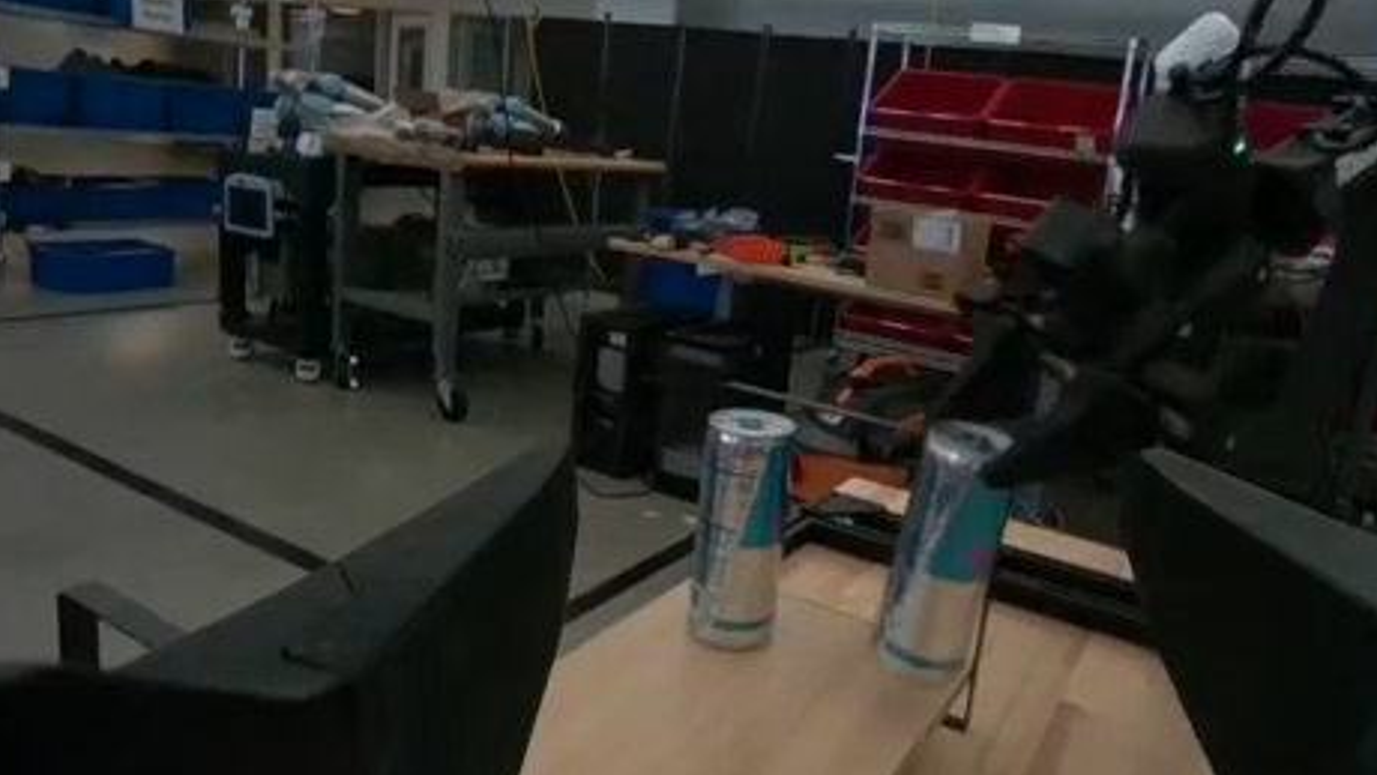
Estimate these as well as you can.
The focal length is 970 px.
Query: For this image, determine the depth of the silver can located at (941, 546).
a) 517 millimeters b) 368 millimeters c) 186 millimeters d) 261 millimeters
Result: a
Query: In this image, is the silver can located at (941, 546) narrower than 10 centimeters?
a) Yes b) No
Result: a
